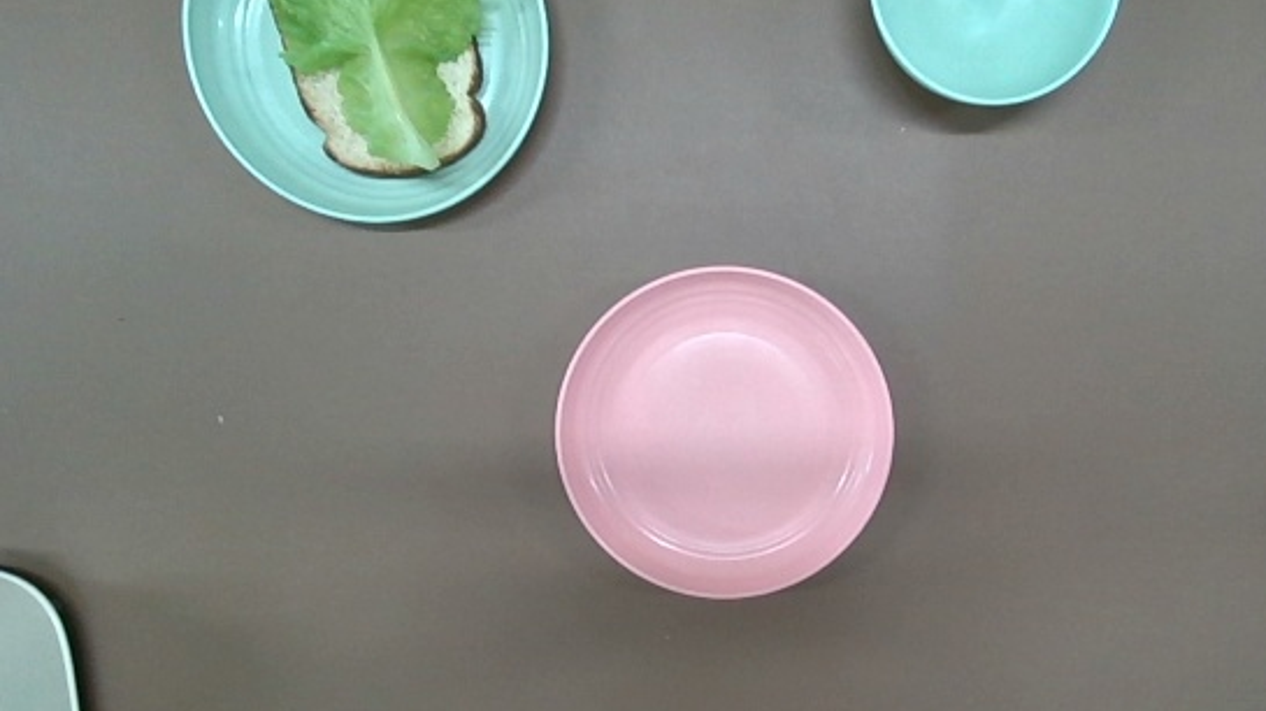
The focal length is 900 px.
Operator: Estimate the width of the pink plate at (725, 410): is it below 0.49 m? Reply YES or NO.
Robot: YES
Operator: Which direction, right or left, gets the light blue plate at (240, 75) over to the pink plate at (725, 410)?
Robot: Right
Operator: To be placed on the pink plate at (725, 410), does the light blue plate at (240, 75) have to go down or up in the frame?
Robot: Down
